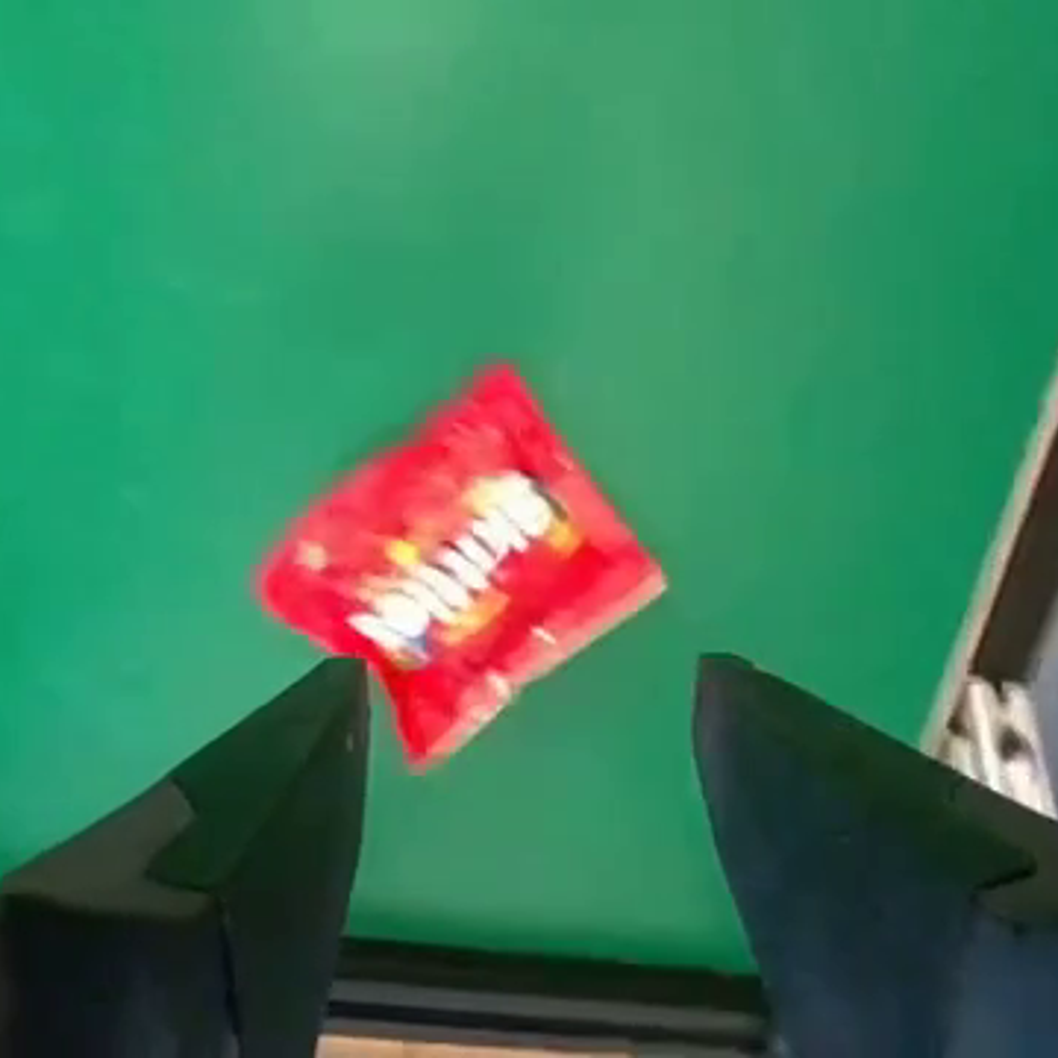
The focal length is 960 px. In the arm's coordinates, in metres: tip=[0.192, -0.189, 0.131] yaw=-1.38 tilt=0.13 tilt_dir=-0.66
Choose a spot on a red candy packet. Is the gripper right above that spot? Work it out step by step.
Red candy packet: at (459, 568)
Where the gripper would land: (445, 478)
Gap right in the picture ~ 0.004 m
Gap up in the picture ~ -0.023 m
Picture right, in the arm's axes = (cos(yaw), sin(yaw)) = (cos(-1.38), sin(-1.38)) = (0.190, -0.982)
Picture up, in the arm's axes = (-sin(yaw), cos(yaw)) = (0.982, 0.190)
Move = gap right * picture right + gap up * picture up = 0.004 * (0.190, -0.982) + (-0.023) * (0.982, 0.190) = (-0.022, -0.008) m
New position = tip + move = (0.192, -0.189) + (-0.022, -0.008) = (0.170, -0.197) m
Length of the move = sqrt((-0.022)**2 + (-0.008)**2) = 0.023 m
Lined up (within 0.02 m)? 0.023 >= 0.02, so no
